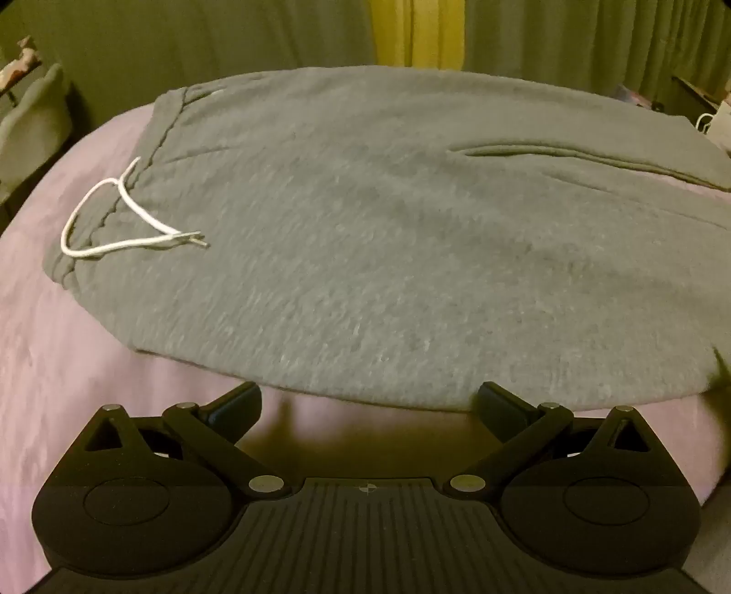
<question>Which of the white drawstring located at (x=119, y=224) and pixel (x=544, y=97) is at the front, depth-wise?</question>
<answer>the white drawstring located at (x=119, y=224)</answer>
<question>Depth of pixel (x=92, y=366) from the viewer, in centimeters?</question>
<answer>approx. 19.5 cm</answer>
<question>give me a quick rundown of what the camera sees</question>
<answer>A pair of grey sweatpants is laid out across a pinkish surface, with the waistband toward the left. A black two-fingered gripper is at the bottom of the frame, open and not holding anything. Greenish curtains with a yellow section hang in the background.</answer>
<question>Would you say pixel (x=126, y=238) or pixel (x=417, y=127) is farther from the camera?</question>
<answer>pixel (x=417, y=127)</answer>
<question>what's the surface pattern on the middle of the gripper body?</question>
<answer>parallel raised ridges</answer>
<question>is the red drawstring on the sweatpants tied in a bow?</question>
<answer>The drawstring is white, not red, and it's lying in a loose loop rather than tied in a bow.</answer>
